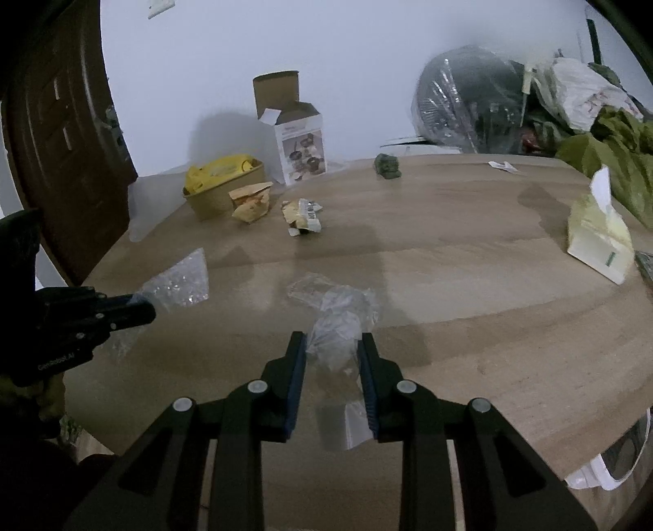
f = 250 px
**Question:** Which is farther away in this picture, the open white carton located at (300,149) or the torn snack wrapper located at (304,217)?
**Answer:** The open white carton

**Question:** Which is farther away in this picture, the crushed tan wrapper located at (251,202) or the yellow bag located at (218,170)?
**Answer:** The yellow bag

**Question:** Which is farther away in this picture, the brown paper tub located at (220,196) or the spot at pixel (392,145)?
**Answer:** The spot at pixel (392,145)

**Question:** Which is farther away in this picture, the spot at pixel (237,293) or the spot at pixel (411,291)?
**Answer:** The spot at pixel (237,293)

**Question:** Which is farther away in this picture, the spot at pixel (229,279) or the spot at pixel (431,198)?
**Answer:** The spot at pixel (431,198)

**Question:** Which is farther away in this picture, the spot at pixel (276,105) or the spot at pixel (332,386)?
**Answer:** The spot at pixel (276,105)

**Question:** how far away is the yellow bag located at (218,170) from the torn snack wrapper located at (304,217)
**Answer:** Around 0.252m

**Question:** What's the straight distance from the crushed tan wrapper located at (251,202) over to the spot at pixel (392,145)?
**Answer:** Around 0.620m

